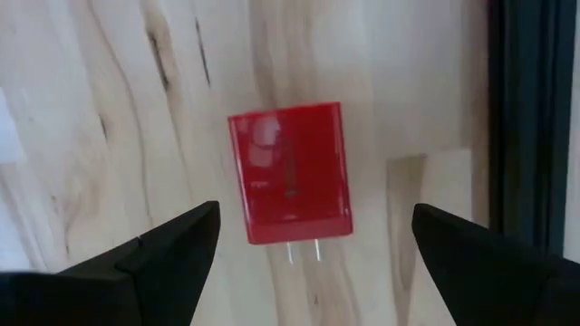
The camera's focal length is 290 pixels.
Operator: move needed by the fingertips to reach the red plug adapter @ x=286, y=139, gripper frame
Robot: left: 0.5 in, up: 1.0 in, forward: 0.5 in
